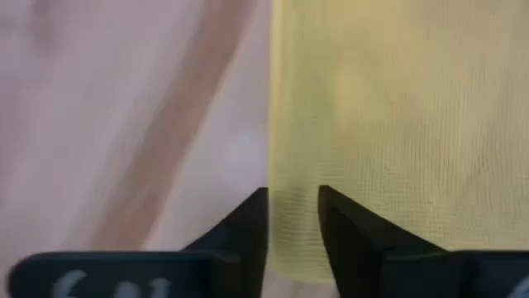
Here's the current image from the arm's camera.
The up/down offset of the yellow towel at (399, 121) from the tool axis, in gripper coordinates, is 2.6 centimetres up.
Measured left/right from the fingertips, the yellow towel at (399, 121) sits 5.2 centimetres to the right.
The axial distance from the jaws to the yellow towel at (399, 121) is 2.7 centimetres.
